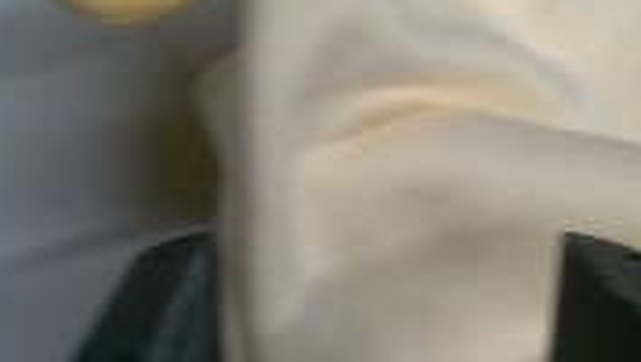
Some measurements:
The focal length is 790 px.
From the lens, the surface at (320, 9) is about 4 inches away.
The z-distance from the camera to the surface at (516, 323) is 4 inches.
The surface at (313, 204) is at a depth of 4 inches.
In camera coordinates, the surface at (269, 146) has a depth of 4 inches.
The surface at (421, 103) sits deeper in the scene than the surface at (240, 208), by 1 inch.
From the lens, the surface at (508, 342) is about 4 inches away.
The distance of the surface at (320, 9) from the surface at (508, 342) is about 2 inches.
